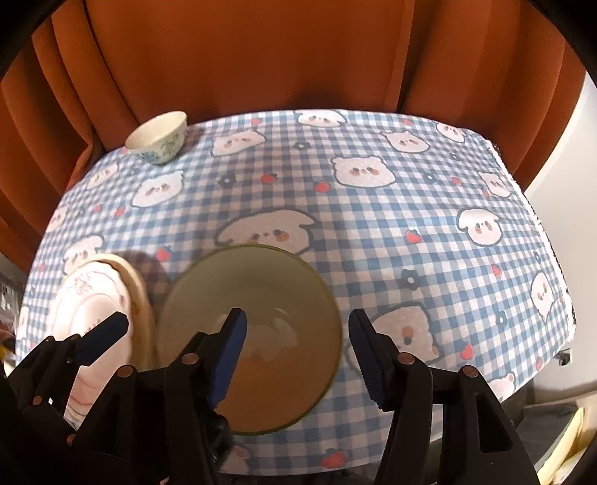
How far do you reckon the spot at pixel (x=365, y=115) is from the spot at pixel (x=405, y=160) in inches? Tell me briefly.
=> Somewhere around 6.0 inches.
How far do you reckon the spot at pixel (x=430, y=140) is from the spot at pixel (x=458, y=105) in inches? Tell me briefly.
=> Somewhere around 7.4 inches.
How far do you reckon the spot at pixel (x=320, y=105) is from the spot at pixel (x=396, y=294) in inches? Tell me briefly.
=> Somewhere around 16.7 inches.
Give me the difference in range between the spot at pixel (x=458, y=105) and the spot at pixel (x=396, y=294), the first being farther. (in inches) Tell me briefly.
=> About 6.1 inches further away.
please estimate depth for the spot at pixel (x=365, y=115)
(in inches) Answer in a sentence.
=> I'd say 16.4 inches.
